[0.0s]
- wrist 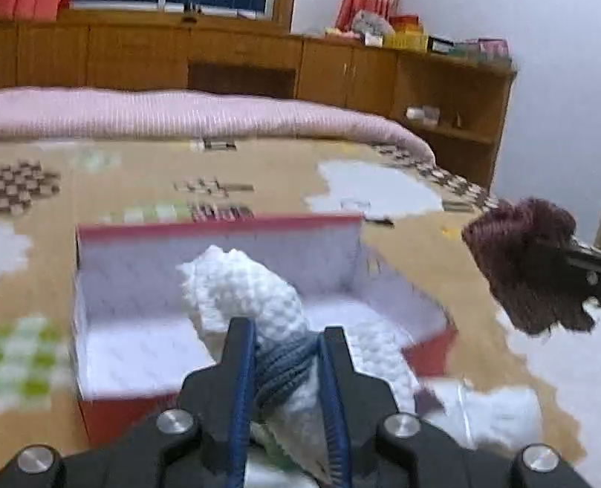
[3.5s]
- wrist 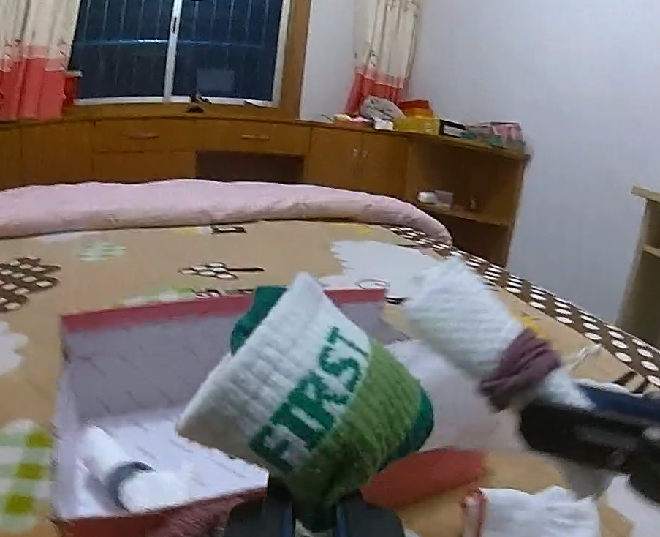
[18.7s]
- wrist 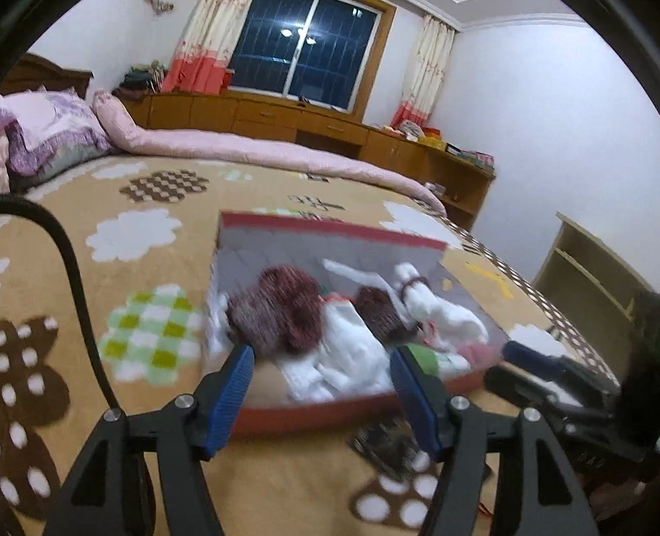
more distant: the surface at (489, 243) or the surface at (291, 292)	The surface at (489, 243).
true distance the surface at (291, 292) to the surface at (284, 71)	280.3 cm.
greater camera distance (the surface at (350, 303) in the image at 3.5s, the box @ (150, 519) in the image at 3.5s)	The surface at (350, 303) in the image at 3.5s.
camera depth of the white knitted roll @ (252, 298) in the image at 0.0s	12.9 cm.
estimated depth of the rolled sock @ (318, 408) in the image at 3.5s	9.0 cm.
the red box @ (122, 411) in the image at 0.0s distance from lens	24.3 cm.
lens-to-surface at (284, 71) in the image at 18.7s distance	208.1 cm.
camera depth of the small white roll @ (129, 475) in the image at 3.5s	21.8 cm.
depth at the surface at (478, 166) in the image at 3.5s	224.2 cm.
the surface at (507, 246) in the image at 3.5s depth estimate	210.0 cm.
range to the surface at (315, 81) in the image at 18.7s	221.4 cm.
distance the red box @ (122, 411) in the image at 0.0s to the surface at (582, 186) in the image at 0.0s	189.1 cm.
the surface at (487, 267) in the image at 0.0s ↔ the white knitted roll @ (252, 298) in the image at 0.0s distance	12.3 cm.
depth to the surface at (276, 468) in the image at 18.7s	12.6 cm.
